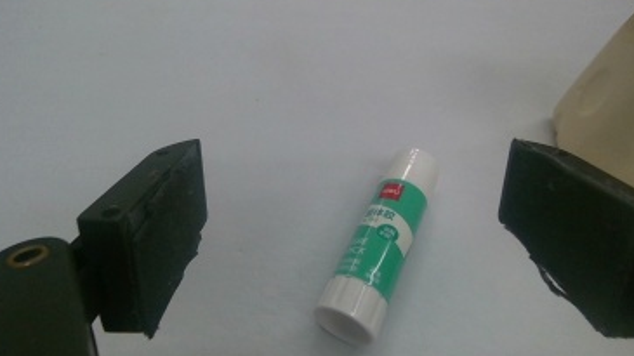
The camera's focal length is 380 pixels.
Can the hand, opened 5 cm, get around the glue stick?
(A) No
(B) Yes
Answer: B
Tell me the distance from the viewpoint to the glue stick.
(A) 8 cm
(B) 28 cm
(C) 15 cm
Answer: C
